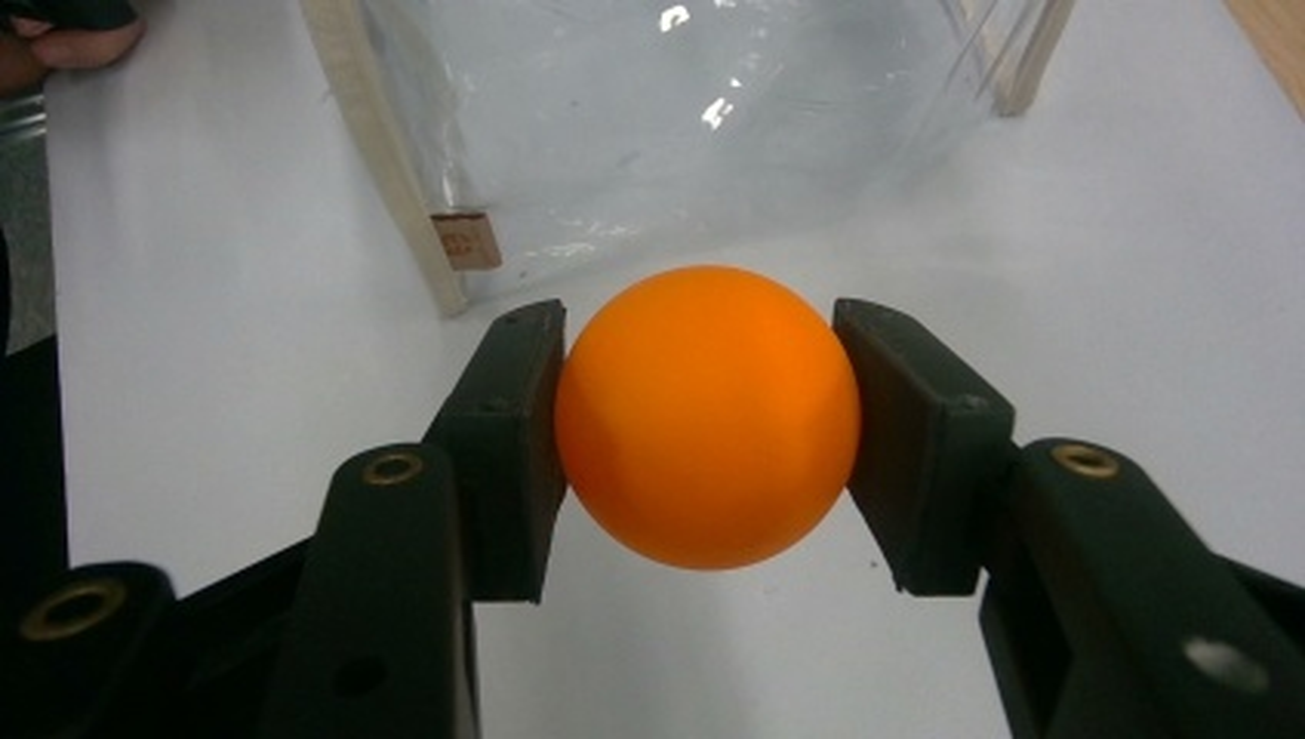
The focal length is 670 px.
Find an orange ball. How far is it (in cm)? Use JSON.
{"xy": [706, 432], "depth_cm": 8.3}
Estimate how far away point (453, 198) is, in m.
0.28
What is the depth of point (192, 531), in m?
0.25
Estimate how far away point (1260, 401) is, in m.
0.23
